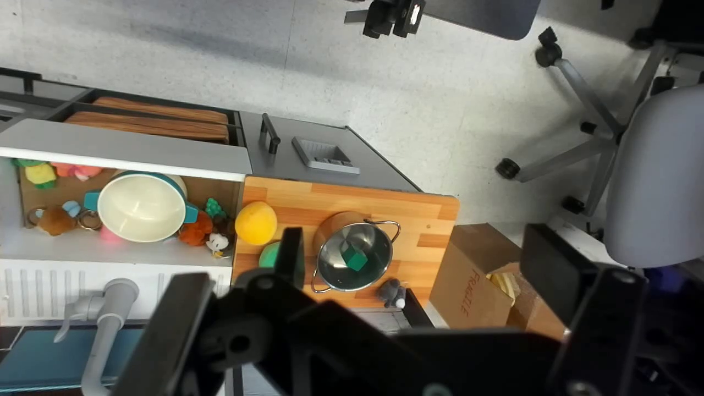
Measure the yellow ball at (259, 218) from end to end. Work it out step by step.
True size ≈ 6.2 cm
Edge pixels: (246, 241), (268, 205)
Size in pixels = √((268 - 246)² + (241 - 205)²) = 42 px
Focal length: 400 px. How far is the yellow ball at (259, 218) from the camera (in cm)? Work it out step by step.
Distance from the camera = focal length · true size / size in pixels = 400 · 6.2 / 42 = 59.0 cm
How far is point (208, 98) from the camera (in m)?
1.090
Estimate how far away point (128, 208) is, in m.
0.665
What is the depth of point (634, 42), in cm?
137.7
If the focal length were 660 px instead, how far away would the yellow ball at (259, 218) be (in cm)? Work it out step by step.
Distance from the camera = focal length · true size / size in pixels = 660 · 6.2 / 42 = 97.4 cm
